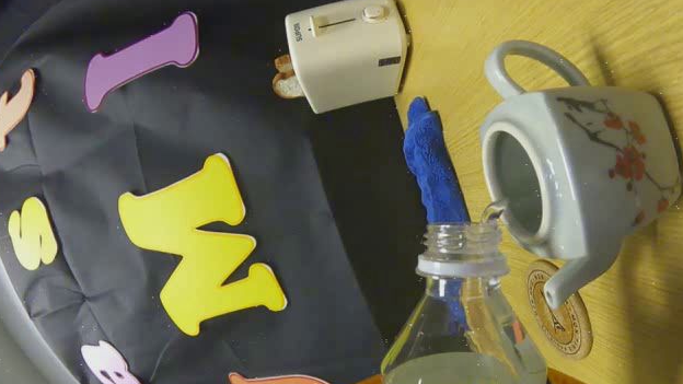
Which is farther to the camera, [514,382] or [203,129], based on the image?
[203,129]

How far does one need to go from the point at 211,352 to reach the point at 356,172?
514 mm

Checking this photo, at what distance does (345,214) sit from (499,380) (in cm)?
51.6

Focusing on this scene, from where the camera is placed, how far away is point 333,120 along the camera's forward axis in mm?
593

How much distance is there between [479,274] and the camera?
90 mm

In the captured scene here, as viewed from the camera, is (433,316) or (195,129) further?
(195,129)

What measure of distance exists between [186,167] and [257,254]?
0.737ft

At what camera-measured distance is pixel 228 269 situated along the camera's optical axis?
1.991ft

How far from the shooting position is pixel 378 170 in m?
0.593

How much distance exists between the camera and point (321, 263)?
0.596 m

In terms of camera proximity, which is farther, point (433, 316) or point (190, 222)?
point (190, 222)

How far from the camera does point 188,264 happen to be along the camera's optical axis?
23.95 inches

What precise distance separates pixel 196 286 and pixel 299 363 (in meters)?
0.263

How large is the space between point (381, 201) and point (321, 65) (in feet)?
0.961

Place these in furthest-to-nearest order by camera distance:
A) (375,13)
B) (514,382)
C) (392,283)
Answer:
1. (392,283)
2. (375,13)
3. (514,382)

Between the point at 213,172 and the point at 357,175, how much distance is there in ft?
0.857

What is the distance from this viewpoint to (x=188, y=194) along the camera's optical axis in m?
0.602

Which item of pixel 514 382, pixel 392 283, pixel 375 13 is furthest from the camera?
pixel 392 283

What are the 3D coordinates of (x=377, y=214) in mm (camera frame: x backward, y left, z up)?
(-593, -61, -45)

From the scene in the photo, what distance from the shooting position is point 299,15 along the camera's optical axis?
389 mm

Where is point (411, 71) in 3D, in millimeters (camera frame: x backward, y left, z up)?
(-439, -82, 186)

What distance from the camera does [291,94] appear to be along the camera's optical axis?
0.585m

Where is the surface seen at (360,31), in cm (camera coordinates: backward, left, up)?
(-38.1, -0.7, 22.0)
